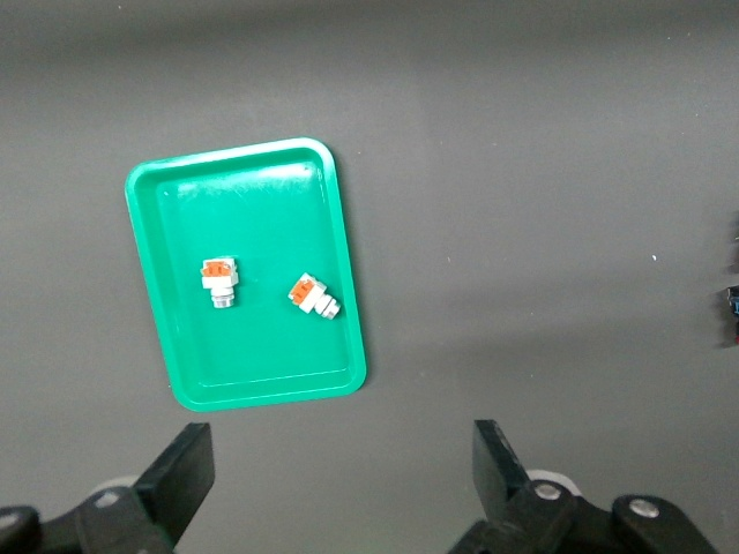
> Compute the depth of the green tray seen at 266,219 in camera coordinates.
The green tray seen at 266,219 has a depth from the camera of 577 millimeters.
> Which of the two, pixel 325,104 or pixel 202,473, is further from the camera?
Of pixel 325,104 and pixel 202,473, the one farther from the camera is pixel 325,104.
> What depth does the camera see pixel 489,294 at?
Pixel 489,294 appears at a camera distance of 586 millimeters.
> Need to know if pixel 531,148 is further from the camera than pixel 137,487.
yes
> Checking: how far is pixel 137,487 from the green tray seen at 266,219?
Between pixel 137,487 and the green tray seen at 266,219, the distance is 487 millimeters.
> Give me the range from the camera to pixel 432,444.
Pixel 432,444 has a depth from the camera of 630 millimeters.
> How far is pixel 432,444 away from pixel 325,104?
Taking depth into account, pixel 432,444 and pixel 325,104 are 478 millimeters apart.
